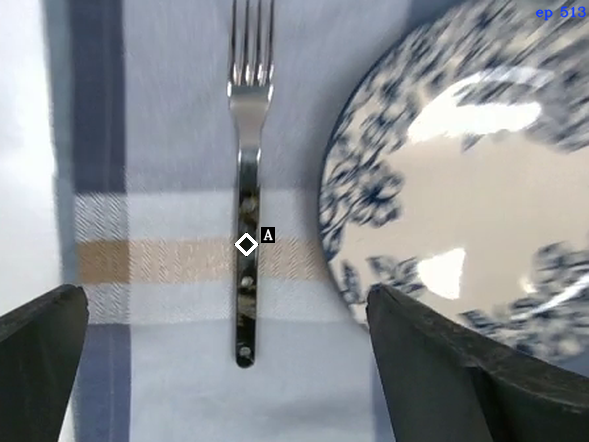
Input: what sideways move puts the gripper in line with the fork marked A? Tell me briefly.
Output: 0.006 meters to the right, more or less.
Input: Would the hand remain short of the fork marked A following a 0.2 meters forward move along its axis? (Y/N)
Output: N
